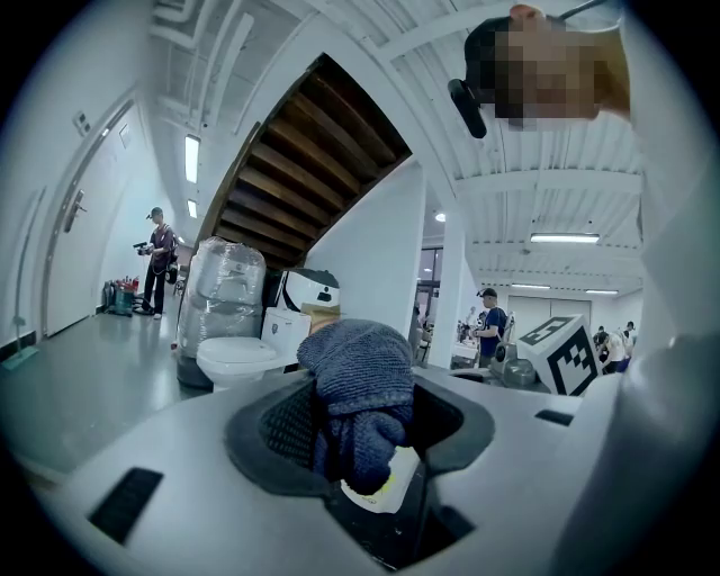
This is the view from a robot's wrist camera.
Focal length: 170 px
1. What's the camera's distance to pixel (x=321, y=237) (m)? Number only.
2.16
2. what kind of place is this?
indoor workshop or lab space
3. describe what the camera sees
A fisheye wrist view shows a bunched dark blue cloth at the gripper, with a white toilet, a wooden staircase and several people in a large white room behind it.
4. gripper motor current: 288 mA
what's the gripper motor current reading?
288 mA
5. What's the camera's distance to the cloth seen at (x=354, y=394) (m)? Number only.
0.07
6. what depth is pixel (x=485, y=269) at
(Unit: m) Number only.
4.21
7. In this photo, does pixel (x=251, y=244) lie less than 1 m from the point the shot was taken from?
no
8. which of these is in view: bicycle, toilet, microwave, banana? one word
Toilet
